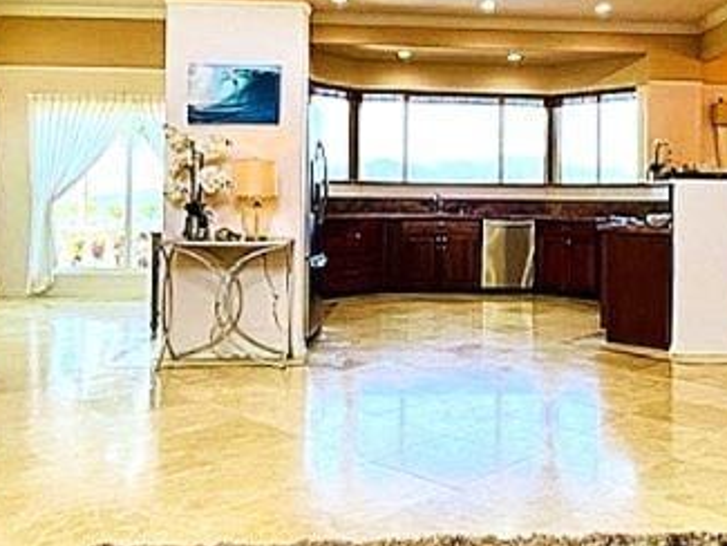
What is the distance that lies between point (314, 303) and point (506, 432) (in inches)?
111

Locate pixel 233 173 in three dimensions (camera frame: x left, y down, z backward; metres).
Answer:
(0.79, -0.62, -5.56)

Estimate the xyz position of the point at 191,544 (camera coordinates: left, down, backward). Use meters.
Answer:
(0.52, 0.82, -2.92)

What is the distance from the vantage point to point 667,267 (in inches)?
234

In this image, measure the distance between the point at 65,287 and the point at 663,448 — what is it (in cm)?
736

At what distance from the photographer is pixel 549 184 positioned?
10241mm

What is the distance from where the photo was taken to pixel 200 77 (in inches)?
224

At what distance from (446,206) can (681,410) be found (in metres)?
5.85

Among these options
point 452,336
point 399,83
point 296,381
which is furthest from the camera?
point 399,83

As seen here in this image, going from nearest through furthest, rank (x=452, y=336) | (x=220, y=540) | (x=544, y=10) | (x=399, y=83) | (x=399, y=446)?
(x=220, y=540) → (x=399, y=446) → (x=452, y=336) → (x=544, y=10) → (x=399, y=83)

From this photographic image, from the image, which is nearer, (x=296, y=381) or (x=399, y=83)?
(x=296, y=381)

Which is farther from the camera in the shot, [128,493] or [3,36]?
[3,36]

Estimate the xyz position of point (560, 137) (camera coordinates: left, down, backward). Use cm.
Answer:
(-237, -163, -1038)

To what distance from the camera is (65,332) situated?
739 cm

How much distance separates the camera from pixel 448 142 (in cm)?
1044

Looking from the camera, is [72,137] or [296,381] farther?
[72,137]

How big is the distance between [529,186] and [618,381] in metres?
5.26

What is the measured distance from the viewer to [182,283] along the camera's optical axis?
5.85 meters

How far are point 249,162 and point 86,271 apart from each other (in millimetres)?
4746

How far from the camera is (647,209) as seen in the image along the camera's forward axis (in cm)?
919

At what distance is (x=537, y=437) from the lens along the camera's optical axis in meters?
4.04

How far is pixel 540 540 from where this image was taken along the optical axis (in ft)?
9.23

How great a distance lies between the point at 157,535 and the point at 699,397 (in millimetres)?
3056
